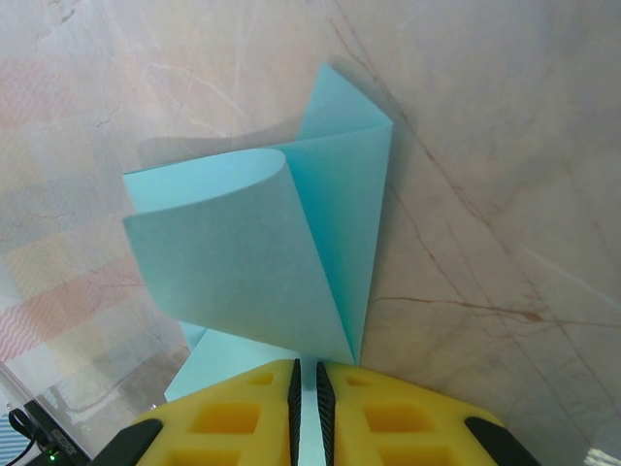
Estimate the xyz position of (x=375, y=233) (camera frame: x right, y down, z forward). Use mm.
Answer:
(12, 0, 66)

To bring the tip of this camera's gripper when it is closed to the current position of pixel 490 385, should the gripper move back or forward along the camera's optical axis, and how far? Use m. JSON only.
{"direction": "back", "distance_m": 0.027}

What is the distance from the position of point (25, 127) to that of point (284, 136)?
129mm

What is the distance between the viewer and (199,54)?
77 mm

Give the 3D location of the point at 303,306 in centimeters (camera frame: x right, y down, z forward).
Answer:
(-0.1, 1.5, 8.1)

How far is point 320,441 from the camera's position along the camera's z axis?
0.099 meters

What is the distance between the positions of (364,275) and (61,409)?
39.4 centimetres

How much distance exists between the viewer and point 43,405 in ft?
1.345

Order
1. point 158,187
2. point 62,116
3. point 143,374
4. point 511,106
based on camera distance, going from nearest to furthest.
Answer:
1. point 511,106
2. point 158,187
3. point 62,116
4. point 143,374

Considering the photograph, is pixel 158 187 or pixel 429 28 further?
pixel 158 187

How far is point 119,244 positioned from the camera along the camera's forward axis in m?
0.134

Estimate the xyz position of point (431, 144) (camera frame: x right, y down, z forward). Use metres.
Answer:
(0.019, -0.013, 0.056)

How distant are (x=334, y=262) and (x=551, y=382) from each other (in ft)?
0.131

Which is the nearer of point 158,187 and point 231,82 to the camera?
point 231,82

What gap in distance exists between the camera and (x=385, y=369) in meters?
0.080

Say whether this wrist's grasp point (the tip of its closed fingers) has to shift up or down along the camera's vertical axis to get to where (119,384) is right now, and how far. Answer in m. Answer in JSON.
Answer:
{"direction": "down", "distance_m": 0.046}

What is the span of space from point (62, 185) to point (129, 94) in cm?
7.1

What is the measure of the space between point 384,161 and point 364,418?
0.139ft

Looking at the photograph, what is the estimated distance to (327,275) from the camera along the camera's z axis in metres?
0.075

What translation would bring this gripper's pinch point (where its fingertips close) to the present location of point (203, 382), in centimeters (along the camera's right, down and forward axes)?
(-3.3, 1.0, 2.2)

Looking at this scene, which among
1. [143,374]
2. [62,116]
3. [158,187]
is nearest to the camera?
[158,187]

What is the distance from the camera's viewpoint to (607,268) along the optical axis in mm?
49

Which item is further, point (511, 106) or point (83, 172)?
point (83, 172)

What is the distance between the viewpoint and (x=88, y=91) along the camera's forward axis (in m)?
0.108

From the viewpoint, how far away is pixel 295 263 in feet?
0.254

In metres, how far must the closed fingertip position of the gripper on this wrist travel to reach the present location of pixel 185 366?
0.048

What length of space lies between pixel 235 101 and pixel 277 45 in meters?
0.015
